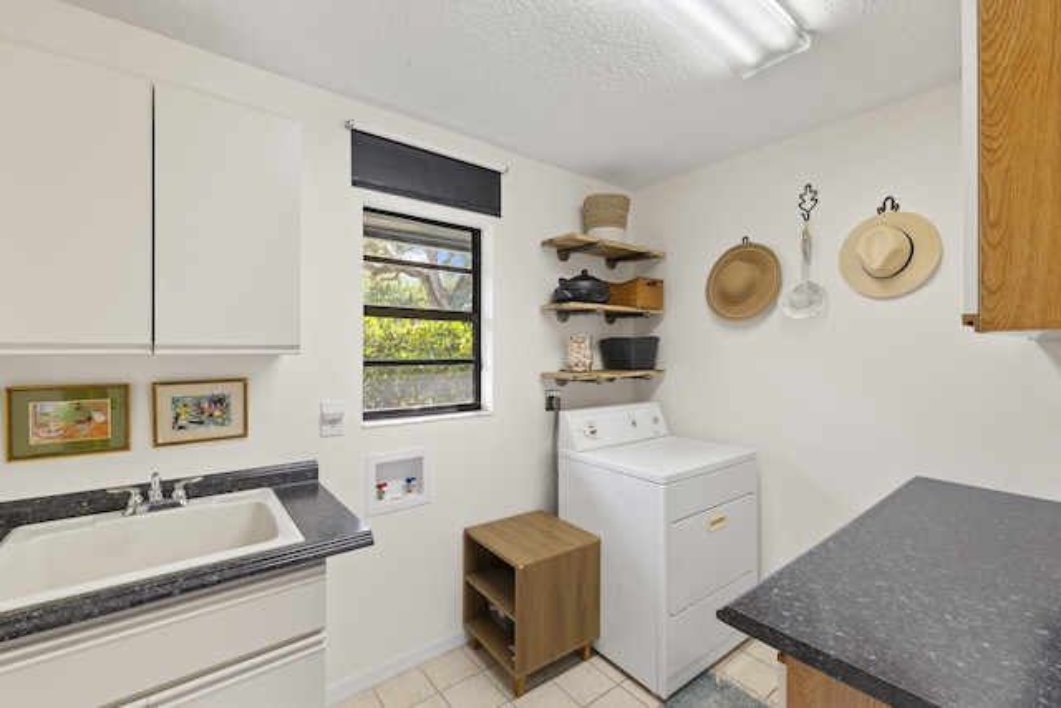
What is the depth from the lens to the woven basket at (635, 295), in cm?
272.7
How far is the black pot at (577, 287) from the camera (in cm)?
251.0
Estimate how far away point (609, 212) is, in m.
2.650
